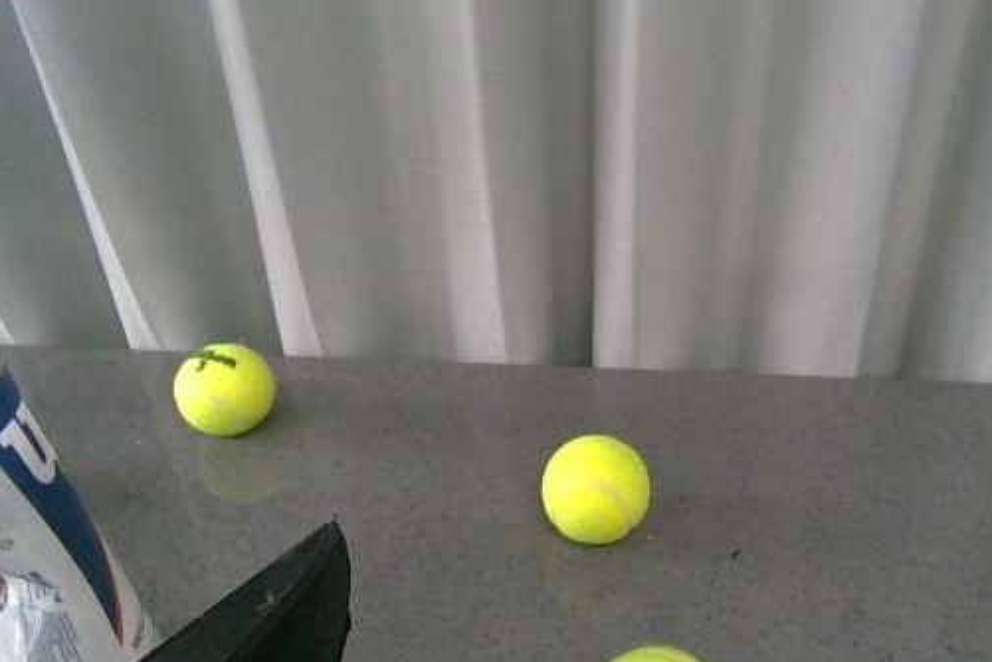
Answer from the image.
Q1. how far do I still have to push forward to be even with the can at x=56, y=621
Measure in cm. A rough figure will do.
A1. 12

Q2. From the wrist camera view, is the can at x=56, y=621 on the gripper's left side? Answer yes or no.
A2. Yes

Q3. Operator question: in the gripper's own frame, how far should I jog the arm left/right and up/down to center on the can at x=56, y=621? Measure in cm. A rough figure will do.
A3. 21 left, then 15 down

